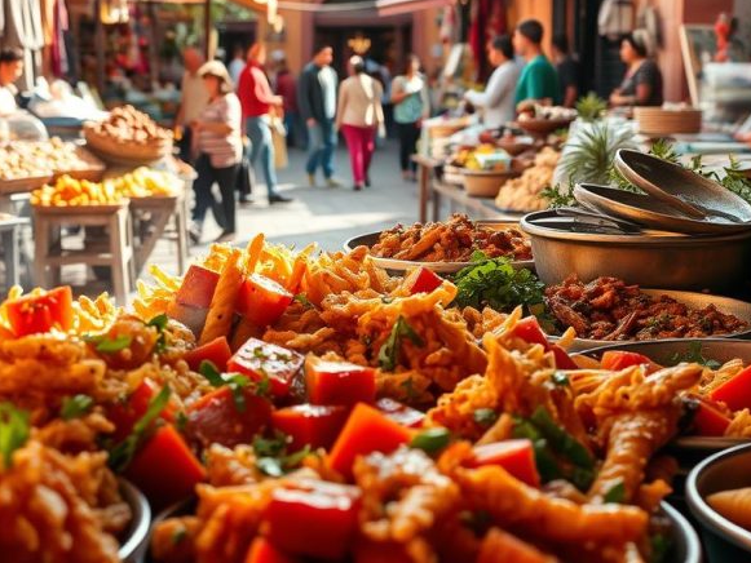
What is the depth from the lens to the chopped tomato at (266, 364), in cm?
186.4
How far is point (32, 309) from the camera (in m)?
1.854
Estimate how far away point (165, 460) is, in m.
1.516
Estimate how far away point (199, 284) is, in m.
2.287
